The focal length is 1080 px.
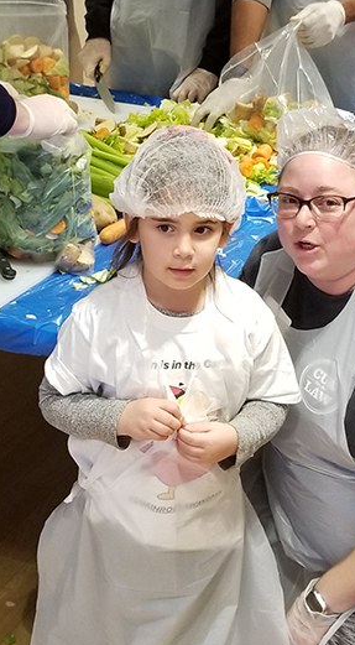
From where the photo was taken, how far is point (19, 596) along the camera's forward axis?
237 centimetres

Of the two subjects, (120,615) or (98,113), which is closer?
(120,615)

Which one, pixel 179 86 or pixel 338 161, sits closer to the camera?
pixel 338 161

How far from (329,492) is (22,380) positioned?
1.56 metres

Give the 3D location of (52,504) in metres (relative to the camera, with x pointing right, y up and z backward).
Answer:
(-0.30, -0.44, -2.68)

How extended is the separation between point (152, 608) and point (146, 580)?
0.17ft

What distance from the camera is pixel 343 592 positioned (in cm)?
176

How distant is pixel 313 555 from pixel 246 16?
1597mm

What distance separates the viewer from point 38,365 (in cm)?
333

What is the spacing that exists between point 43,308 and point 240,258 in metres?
0.43

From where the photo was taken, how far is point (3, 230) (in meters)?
2.03

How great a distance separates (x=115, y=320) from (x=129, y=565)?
39 centimetres

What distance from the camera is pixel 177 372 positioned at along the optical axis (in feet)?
5.43

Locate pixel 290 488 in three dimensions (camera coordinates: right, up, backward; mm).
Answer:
(194, -284, -1922)

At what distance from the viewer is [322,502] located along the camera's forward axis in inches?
73.2

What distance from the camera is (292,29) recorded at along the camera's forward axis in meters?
2.59

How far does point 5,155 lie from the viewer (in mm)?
1930

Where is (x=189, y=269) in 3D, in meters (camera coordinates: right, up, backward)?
(0.02, 0.08, -1.59)

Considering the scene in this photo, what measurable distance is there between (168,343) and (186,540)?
318mm

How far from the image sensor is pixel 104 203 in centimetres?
223

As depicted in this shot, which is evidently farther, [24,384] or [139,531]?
[24,384]

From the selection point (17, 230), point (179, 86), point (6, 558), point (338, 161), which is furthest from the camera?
point (179, 86)

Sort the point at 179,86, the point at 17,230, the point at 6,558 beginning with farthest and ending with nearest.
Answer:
the point at 179,86 → the point at 6,558 → the point at 17,230
